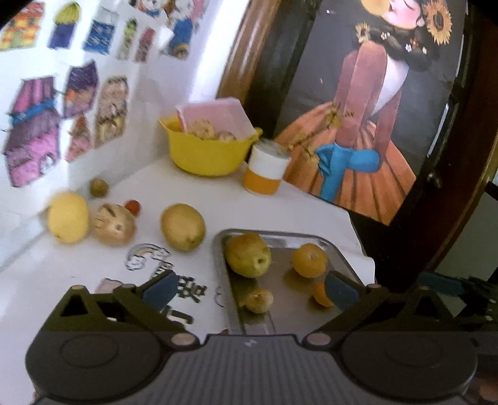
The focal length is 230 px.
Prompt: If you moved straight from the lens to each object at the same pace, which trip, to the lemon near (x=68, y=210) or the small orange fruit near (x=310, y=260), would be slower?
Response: the small orange fruit

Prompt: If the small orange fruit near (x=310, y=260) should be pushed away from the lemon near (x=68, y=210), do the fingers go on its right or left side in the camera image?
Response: left

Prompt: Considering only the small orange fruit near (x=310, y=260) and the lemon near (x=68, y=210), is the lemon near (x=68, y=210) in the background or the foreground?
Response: the foreground

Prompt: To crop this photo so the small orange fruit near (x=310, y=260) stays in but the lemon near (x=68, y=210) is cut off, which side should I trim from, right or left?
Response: left

